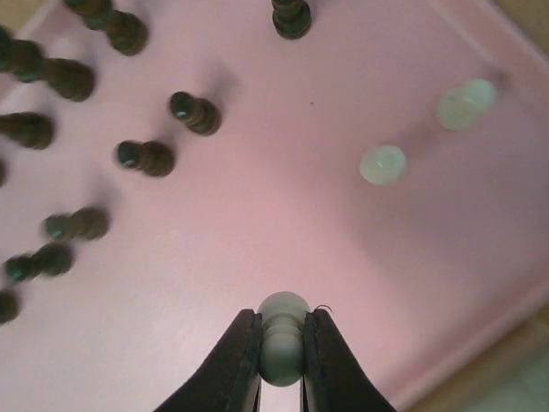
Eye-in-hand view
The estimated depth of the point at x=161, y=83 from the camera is 15.9 cm.
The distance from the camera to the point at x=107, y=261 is 16.7 cm.
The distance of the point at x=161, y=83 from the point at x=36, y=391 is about 16.2 cm.
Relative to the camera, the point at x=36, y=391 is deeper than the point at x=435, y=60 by 3.6 cm.
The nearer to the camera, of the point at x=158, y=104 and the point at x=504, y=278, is the point at x=504, y=278.
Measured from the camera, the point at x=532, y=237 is 13.7 cm away.
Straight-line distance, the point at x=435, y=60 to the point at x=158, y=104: 11.9 cm.
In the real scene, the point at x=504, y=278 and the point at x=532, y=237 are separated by 1.9 cm, point to point.
